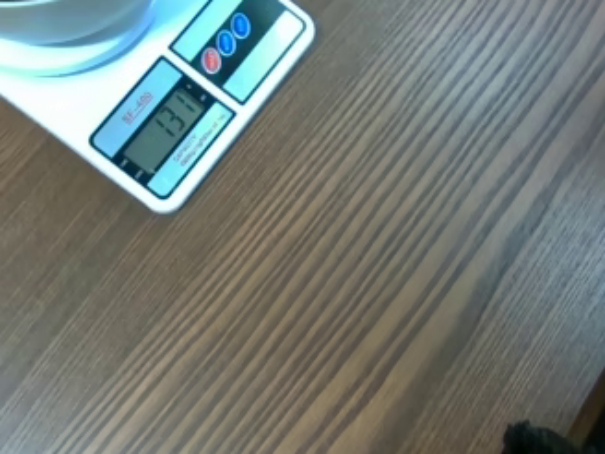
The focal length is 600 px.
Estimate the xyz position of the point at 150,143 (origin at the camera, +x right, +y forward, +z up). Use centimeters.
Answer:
(-8.5, 32.8, 4.7)

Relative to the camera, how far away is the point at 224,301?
33.2 centimetres

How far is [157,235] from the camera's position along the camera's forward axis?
0.335 meters

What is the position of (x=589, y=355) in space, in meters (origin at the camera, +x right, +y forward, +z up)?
(0.161, 0.355, -0.073)

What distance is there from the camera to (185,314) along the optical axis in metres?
0.327

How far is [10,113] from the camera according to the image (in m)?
0.339

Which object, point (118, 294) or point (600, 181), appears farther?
point (600, 181)

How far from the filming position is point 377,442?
1.071 feet

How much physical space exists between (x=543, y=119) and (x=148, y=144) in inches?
9.51

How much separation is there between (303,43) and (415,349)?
18.9 cm

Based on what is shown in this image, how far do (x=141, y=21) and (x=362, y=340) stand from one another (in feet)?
0.711

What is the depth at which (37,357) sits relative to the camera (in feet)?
1.017

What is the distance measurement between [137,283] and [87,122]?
93mm

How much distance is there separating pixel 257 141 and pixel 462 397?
0.610 ft

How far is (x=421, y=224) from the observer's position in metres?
0.360

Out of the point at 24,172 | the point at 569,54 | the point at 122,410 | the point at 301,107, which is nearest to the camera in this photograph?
the point at 122,410

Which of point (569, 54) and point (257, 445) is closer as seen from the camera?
point (257, 445)

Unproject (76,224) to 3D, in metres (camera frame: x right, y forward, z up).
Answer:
(-0.129, 0.330, 0.002)

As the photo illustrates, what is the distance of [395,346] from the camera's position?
34.0 cm

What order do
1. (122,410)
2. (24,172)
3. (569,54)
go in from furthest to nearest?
(569,54)
(24,172)
(122,410)

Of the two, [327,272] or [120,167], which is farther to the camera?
[327,272]

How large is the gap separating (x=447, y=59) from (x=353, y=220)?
122 mm

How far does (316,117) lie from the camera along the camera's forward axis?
1.203 ft
